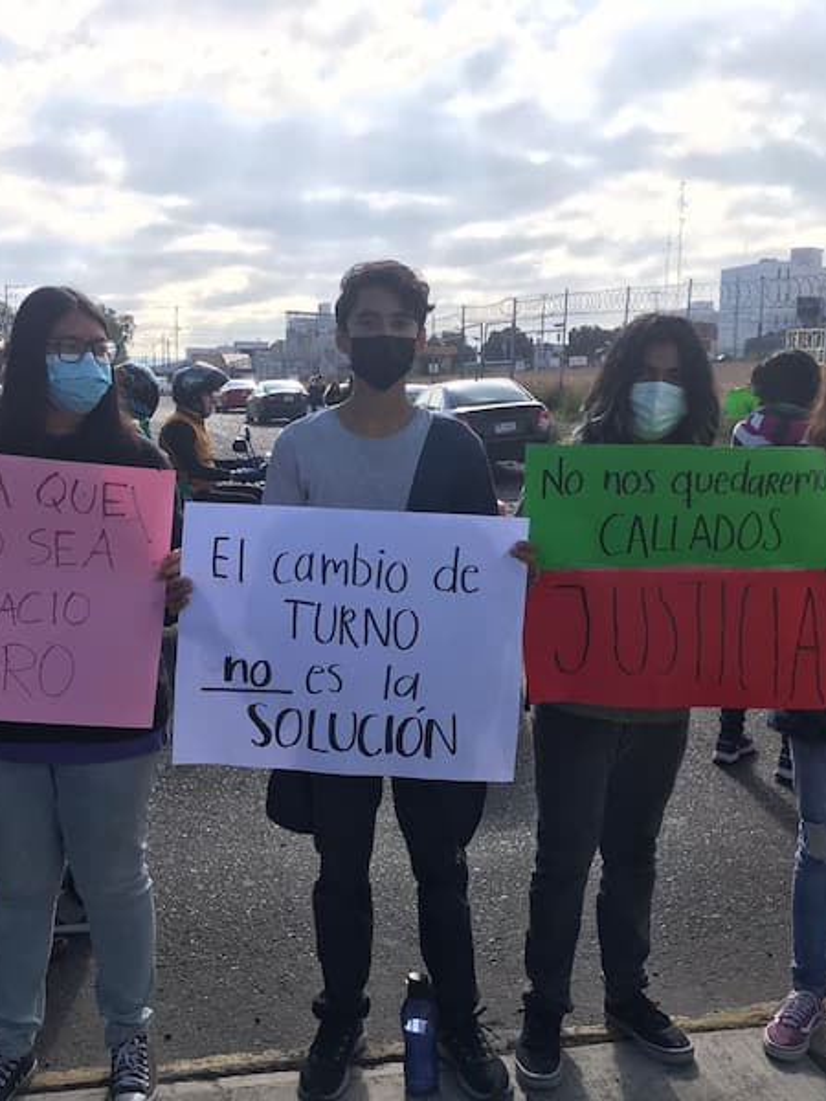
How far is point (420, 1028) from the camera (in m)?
2.836
